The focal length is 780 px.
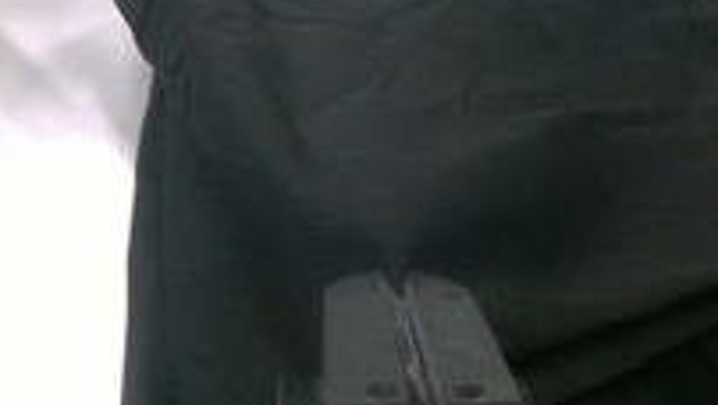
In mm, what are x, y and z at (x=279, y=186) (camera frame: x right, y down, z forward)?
(-20, -4, 190)

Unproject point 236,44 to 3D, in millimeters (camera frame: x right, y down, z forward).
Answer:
(-35, -45, 227)

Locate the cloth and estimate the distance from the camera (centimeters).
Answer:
(563, 111), 19.7 centimeters

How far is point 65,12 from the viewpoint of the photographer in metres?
0.26

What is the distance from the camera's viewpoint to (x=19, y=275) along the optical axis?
18.1 cm

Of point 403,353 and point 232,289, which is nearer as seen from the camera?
point 403,353

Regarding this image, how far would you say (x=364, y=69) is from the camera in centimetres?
22.1

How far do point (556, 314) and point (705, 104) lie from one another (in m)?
0.08

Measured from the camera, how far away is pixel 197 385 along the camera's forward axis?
156 millimetres

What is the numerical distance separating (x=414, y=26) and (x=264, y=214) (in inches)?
3.11

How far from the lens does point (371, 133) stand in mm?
203

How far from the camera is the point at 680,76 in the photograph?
0.21m

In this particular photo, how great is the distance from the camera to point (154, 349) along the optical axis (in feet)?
0.53

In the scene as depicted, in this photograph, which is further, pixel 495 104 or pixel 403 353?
pixel 495 104

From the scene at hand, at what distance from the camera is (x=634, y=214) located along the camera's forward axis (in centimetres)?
17.6

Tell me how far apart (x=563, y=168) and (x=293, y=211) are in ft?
0.21

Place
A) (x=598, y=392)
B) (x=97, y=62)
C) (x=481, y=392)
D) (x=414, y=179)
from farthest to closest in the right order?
(x=97, y=62)
(x=414, y=179)
(x=598, y=392)
(x=481, y=392)

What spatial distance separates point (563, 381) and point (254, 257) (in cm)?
7.5
